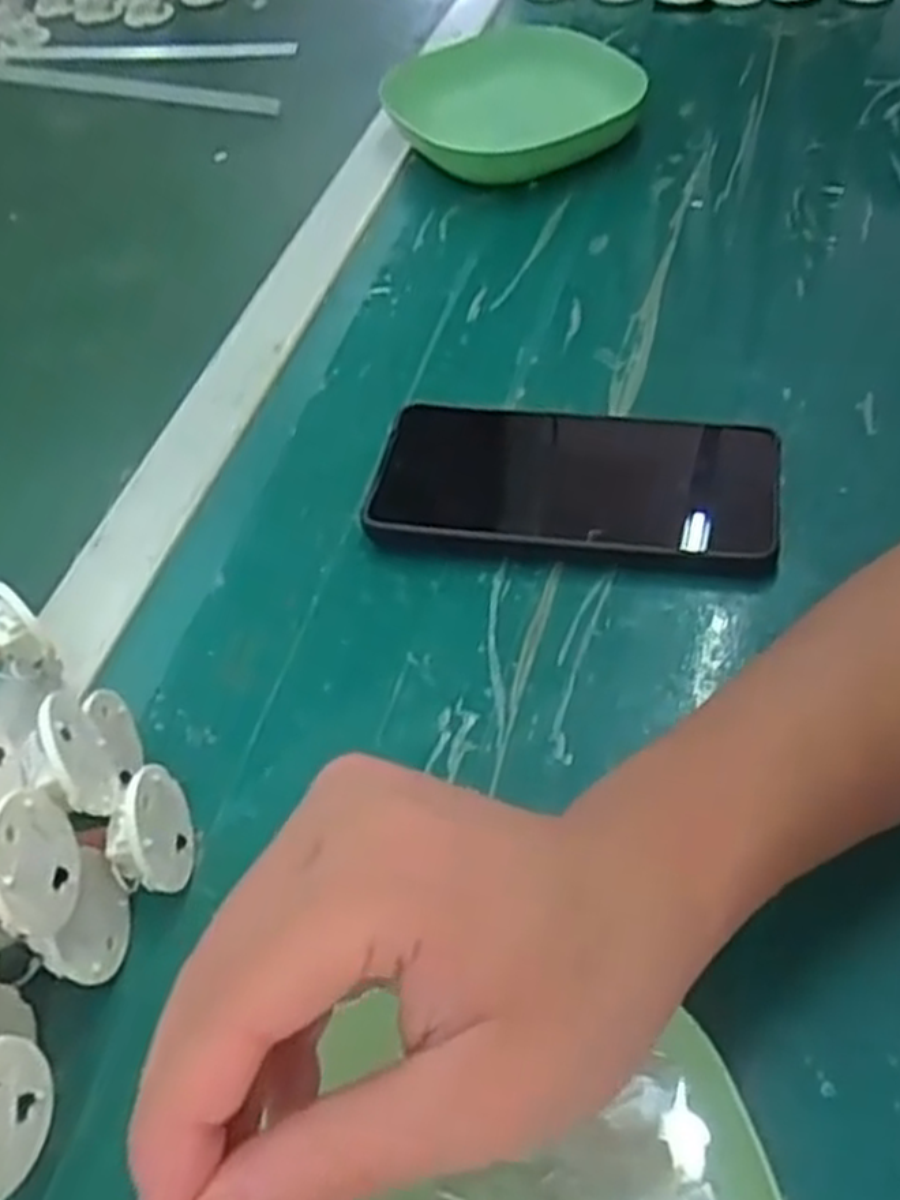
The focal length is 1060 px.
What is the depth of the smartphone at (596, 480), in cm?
43.4
